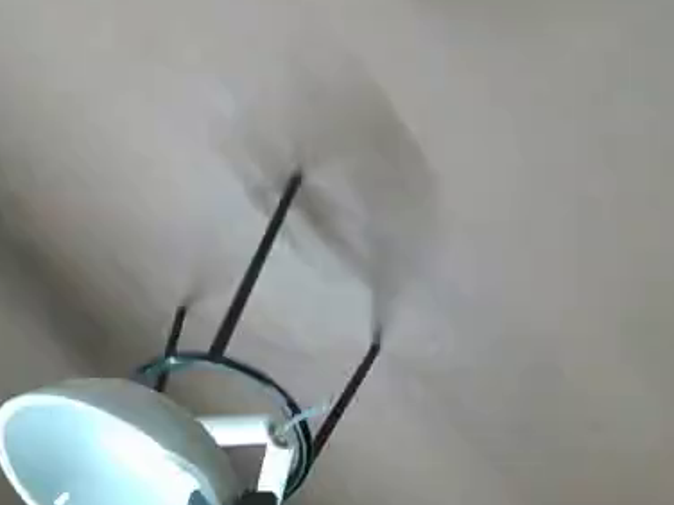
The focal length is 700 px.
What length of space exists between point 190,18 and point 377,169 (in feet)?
0.371

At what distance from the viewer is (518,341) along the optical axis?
377 millimetres

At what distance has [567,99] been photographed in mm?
317

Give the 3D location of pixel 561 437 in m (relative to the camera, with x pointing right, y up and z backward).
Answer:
(0.127, -0.106, -0.403)

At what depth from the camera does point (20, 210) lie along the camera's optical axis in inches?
15.17

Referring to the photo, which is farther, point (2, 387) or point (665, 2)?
point (2, 387)

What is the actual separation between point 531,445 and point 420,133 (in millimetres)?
198

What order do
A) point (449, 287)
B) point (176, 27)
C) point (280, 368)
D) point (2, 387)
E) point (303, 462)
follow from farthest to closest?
point (2, 387) → point (280, 368) → point (449, 287) → point (176, 27) → point (303, 462)

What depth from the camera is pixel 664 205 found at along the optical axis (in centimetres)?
33.3

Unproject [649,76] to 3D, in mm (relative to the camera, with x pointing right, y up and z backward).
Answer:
(132, 75, -308)

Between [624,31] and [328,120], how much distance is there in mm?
131

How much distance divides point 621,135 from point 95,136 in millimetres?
255

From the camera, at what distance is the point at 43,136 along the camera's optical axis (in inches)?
14.25

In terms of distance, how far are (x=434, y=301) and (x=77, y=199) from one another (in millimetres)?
203

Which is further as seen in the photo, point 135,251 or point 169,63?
point 135,251

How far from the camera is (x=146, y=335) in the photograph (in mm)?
414

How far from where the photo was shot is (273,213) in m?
0.363

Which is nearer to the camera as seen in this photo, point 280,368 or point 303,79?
point 303,79

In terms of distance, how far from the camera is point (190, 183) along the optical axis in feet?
1.189

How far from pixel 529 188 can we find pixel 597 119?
42mm

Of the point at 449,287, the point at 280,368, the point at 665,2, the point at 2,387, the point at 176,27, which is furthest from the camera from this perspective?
the point at 2,387

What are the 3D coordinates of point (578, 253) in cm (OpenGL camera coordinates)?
(11.7, -0.1, -35.0)

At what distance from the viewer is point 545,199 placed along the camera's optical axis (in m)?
0.339
